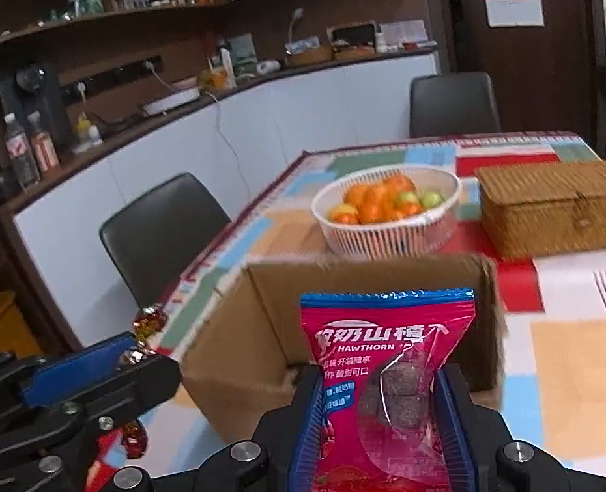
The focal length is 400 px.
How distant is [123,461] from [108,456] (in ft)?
0.095

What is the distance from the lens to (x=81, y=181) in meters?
1.068

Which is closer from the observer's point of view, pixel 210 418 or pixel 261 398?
pixel 261 398

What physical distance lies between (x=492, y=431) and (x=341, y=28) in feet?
7.656

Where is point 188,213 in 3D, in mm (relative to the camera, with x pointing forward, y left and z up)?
(1086, 320, 92)

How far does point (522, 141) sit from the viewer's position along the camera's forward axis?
3.205 feet

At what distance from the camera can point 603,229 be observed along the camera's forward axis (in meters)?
0.468

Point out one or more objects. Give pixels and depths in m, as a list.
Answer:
- red hawthorn snack packet [388,373]: 0.107 m
- box [245,341]: 0.378 m

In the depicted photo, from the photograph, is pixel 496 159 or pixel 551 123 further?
pixel 551 123

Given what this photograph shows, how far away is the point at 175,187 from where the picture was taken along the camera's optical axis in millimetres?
1085

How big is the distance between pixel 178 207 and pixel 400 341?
3.406 ft

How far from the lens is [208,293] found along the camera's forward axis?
0.670 meters

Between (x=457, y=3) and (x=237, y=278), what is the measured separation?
7.496 ft

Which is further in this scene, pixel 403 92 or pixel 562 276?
pixel 403 92

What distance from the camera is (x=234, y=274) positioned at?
707 mm

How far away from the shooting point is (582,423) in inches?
10.97

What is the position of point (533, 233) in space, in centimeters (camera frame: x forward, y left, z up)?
(49.6, -32.0, 2.1)

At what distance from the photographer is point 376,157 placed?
43.60 inches
